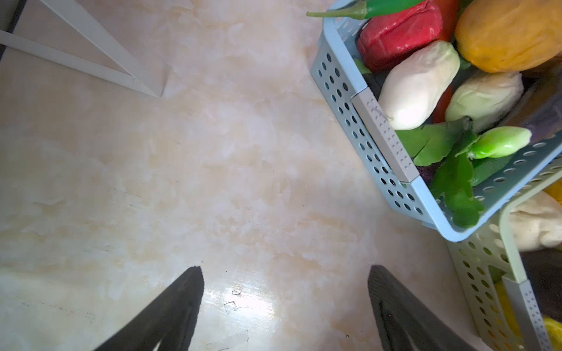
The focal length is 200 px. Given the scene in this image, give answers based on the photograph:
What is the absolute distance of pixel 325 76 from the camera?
207 millimetres

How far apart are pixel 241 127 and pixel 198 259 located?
0.143m

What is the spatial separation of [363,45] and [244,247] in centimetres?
24.9

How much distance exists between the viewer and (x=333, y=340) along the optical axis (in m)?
0.232

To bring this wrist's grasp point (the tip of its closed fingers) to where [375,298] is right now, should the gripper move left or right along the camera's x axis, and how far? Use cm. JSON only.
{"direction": "right", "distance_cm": 4.1}

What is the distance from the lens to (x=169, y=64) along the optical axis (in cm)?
21.2

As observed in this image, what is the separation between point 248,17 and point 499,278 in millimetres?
372

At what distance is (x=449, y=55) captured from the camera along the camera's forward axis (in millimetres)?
188

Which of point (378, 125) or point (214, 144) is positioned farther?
point (214, 144)

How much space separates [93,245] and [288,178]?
20.9 centimetres

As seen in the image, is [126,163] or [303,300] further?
[303,300]

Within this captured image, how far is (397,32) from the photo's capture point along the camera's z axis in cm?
19.5

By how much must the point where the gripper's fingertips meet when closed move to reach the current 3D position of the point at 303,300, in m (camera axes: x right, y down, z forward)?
(0.023, 0.094, 0.134)

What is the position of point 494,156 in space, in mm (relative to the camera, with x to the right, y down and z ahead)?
(179, -7, 167)

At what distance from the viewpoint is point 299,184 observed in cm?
23.0

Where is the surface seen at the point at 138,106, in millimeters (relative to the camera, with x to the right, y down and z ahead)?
(-154, -59, 206)

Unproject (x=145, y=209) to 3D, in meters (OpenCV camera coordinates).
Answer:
(-0.145, 0.042, 0.205)

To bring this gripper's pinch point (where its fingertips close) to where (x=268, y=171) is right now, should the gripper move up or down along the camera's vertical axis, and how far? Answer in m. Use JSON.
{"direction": "up", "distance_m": 0.045}

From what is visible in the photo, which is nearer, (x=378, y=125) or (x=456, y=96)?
(x=378, y=125)

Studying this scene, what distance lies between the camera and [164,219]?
0.208 meters

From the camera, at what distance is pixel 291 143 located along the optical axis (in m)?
0.230

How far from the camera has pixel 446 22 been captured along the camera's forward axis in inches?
7.86

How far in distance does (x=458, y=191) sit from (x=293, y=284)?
18.5 centimetres

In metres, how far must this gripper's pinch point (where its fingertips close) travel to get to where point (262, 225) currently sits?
0.131

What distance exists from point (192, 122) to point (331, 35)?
15.8cm
